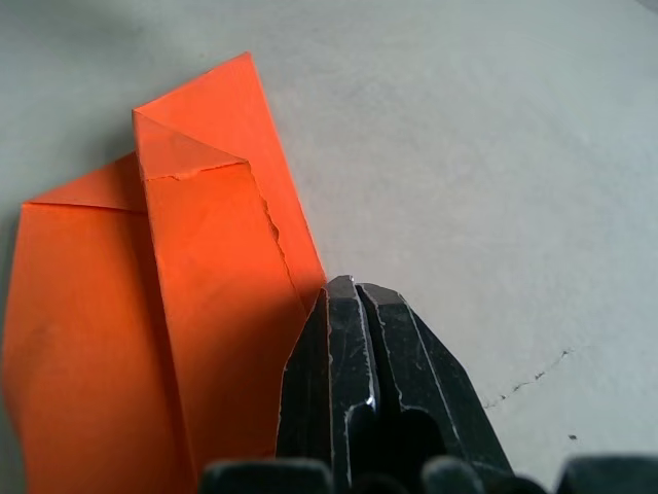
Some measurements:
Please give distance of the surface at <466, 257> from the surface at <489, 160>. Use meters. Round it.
0.05 m
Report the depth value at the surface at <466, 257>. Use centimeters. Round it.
12 cm
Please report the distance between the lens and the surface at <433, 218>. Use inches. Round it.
5 in
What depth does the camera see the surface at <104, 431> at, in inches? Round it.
3 in
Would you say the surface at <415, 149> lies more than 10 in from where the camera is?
nope
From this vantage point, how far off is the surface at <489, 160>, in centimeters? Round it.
14 cm
